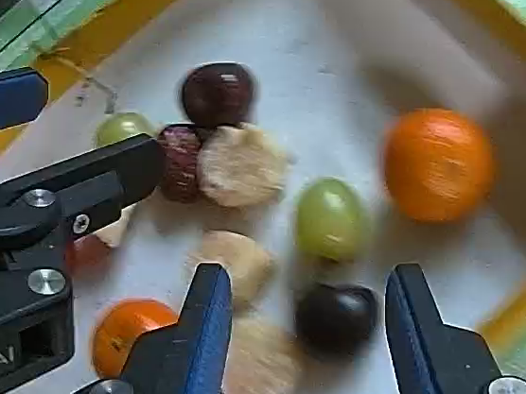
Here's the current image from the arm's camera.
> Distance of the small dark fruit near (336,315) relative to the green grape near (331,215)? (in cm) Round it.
Around 3 centimetres.
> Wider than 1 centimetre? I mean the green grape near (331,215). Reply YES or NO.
YES
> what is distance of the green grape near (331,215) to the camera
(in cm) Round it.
Its depth is about 19 centimetres.
